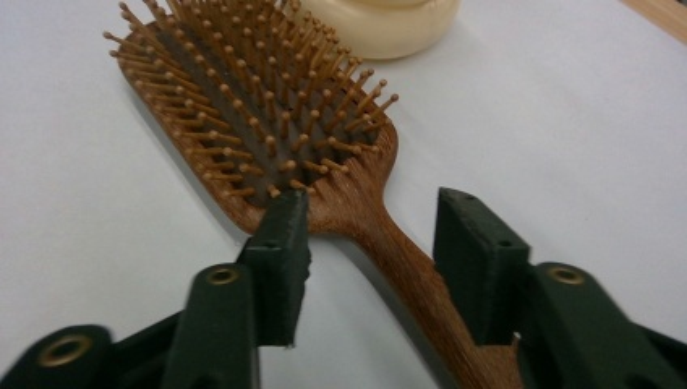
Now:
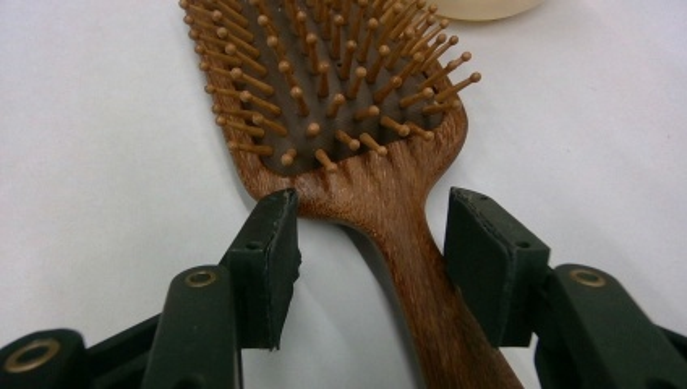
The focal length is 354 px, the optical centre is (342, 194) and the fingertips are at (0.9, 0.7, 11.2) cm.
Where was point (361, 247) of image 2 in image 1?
[344, 249]
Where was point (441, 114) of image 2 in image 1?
[376, 130]
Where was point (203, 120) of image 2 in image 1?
[178, 170]
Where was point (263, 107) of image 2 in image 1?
[240, 157]
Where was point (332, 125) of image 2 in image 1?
[298, 158]
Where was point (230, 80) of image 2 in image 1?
[209, 140]
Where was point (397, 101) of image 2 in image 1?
[342, 128]
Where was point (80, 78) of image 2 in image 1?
[53, 139]
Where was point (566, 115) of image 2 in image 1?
[476, 124]
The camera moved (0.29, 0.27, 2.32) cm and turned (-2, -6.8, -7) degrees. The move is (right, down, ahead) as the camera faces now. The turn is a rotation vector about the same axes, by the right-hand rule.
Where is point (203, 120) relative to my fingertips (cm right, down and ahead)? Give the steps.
In image 1: (178, 170)
Lens distortion: small
Corrected for the turn = (178, 170) rotated by (2, 6.8, 7) degrees = (231, 142)
Parallax in x = 231 - 203 = 28 px
Pixels from centre = 231 - 342 = -111 px
Depth = (focal length * move right - pixels from centre * move ahead) / parallax = (354 * 0.29 - (-111) * 2.32) / 28 = (102.66 - (-257.52)) / 28 = 360.18 / 28 = 12.9 cm
Right of the camera = (x - centre x) * depth / focal length = (203 - 342) * 12.9 / 354 = -5.1 cm
Down from the camera = (y - centre y) * depth / focal length = (120 - 194) * 12.9 / 354 = -2.7 cm
From the fingertips = (right, down, depth) - fingertips = (-5.1, -2.7, 12.9) - (0.9, 0.7, 11.2) = (-6.0, -3.4, 1.7) cm
Between the fingers? no
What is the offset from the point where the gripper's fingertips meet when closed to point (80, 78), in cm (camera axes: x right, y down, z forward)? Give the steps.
In image 1: (53, 139)
Lens distortion: small
Corrected for the turn = (53, 139) rotated by (2, 6.8, 7) degrees = (124, 101)
Parallax in x = 124 - 80 = 44 px
Pixels from centre = 124 - 342 = -218 px
Depth = (focal length * move right - pixels from centre * move ahead) / parallax = (354 * 0.29 - (-218) * 2.32) / 44 = (102.66 - (-505.76)) / 44 = 608.42 / 44 = 13.8 cm
Right of the camera ~ -10.4 cm
Down from the camera ~ -4.6 cm
From the fingertips = (right, down, depth) - fingertips = (-10.4, -4.6, 13.8) - (0.9, 0.7, 11.2) = (-11.3, -5.3, 2.6) cm
Between the fingers? no
